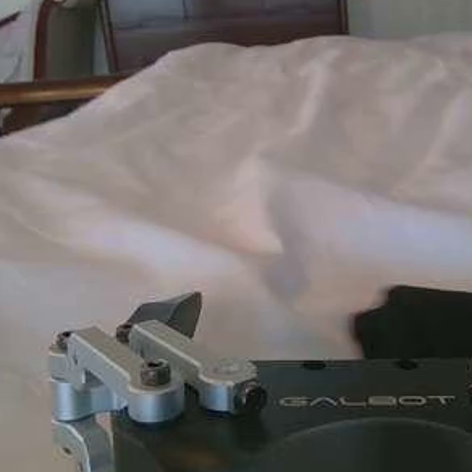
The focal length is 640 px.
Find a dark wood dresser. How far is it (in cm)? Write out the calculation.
Pixel: (257, 5)
Endpoints: (104, 27), (345, 0)
Size in pixels = sqrt((345 - 104)^2 + (27 - 0)^2) = 243 px
Actual size: about 114.0 cm
Distance = focal length * actual size / size in pixels = 640 * 114.0 / 243 = 300.2 cm
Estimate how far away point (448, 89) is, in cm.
68.3
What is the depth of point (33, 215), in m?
0.312
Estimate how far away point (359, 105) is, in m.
0.642
